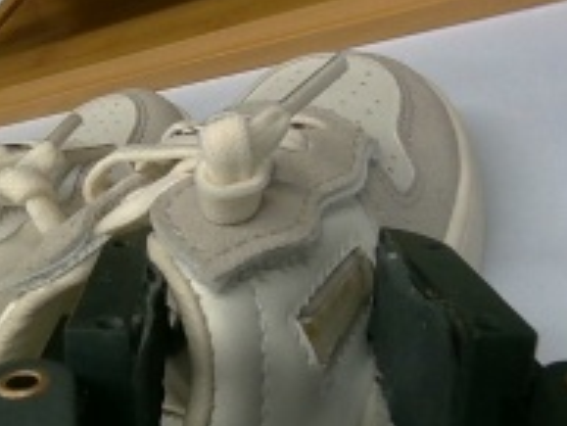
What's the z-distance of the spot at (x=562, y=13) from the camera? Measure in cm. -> 20.3
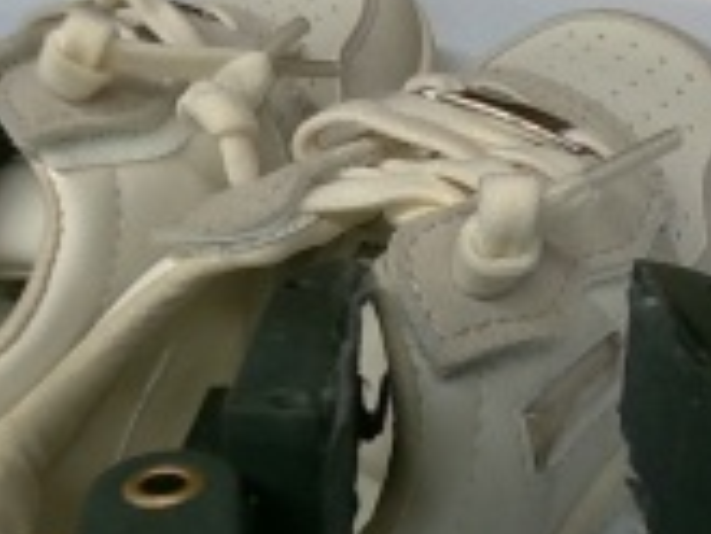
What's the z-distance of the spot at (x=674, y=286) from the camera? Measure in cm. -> 9.3
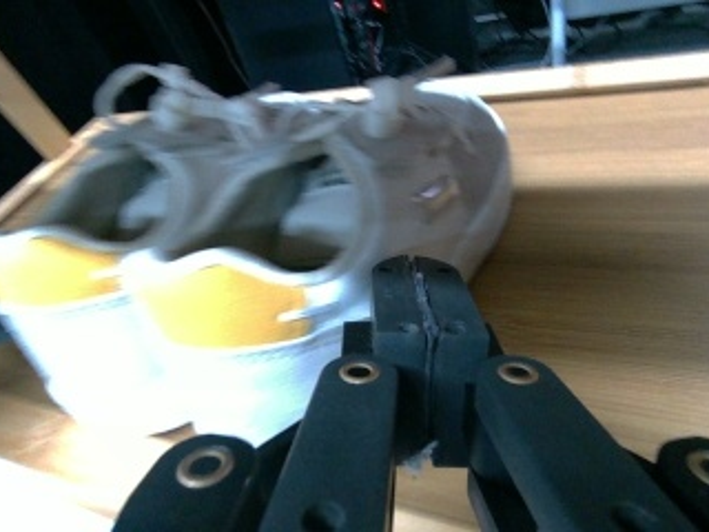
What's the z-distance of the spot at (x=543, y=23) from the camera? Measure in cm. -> 188.8
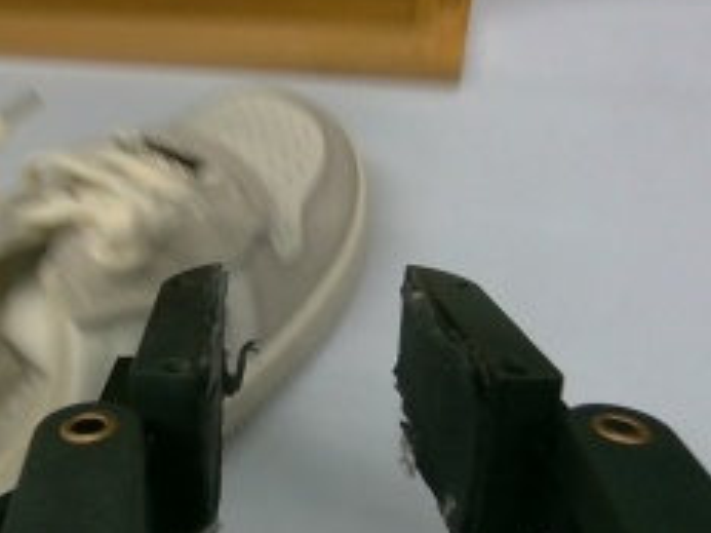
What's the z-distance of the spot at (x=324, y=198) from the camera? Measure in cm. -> 18.7
